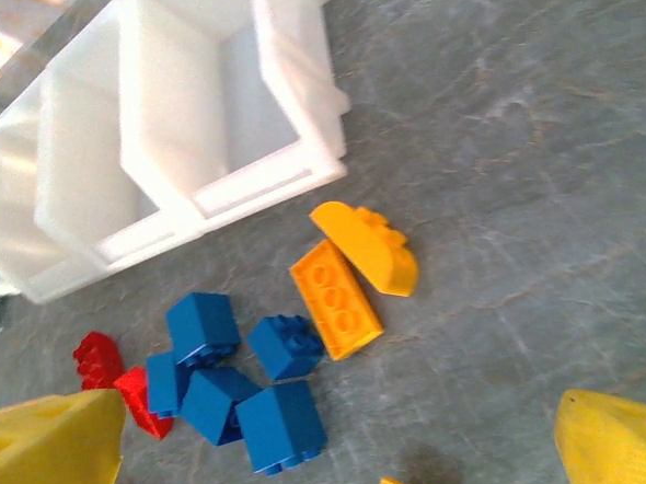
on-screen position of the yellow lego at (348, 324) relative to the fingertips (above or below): Above.
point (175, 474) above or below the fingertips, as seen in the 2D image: Below.
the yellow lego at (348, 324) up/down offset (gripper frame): Down: 72 mm.
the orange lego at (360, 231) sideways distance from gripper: Right: 11 mm.
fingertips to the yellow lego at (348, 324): 150 mm.
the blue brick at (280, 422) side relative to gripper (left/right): Left.
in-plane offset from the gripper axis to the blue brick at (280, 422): Left: 32 mm; down: 113 mm.
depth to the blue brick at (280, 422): 231 mm.
